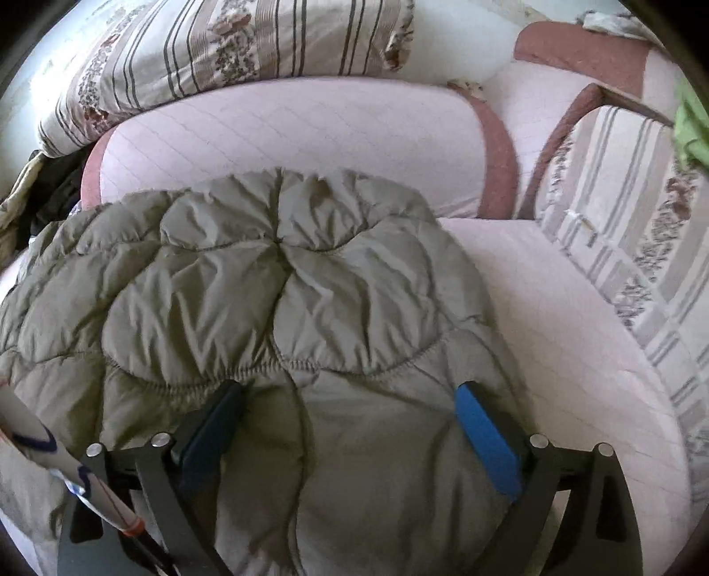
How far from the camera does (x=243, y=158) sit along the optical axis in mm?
311

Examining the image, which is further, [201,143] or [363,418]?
[201,143]

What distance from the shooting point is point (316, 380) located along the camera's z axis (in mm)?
115

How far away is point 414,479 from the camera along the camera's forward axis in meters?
0.09

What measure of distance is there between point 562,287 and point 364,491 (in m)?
0.37

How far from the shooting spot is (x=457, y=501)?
0.08 meters

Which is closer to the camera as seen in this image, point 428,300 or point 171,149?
point 428,300

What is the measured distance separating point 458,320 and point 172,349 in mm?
138

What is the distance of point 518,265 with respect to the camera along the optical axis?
32.0 cm

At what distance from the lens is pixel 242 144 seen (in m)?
0.30

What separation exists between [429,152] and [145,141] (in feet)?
1.44

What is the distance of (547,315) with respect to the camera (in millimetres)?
257

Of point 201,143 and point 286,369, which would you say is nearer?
point 286,369

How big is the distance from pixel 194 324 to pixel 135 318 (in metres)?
0.04

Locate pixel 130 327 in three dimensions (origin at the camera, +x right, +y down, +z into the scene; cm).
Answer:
(-10.9, 1.1, 10.2)

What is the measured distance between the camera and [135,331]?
10.2 centimetres

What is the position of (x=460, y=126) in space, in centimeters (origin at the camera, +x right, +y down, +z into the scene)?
(17.6, -28.6, 34.2)
